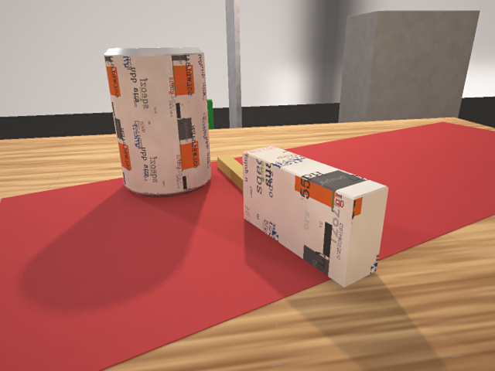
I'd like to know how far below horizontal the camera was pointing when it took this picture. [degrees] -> 22°.
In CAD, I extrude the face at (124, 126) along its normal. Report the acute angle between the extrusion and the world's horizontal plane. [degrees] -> 0°.
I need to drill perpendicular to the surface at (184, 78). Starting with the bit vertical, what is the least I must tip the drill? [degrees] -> 90°.
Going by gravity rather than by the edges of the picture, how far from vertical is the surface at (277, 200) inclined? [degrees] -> 0°.
